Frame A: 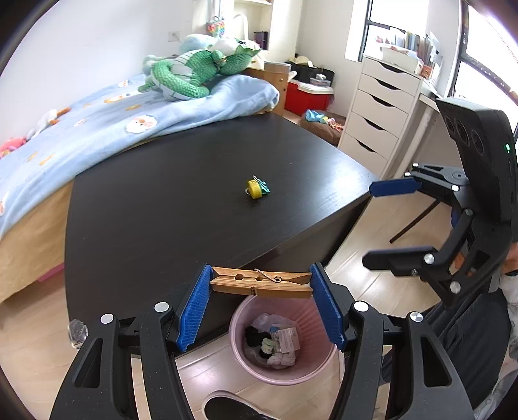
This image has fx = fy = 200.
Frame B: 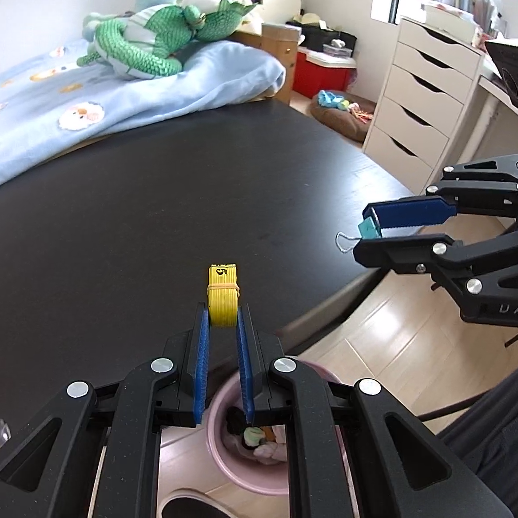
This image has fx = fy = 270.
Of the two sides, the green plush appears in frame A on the left.
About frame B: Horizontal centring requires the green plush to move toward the right.
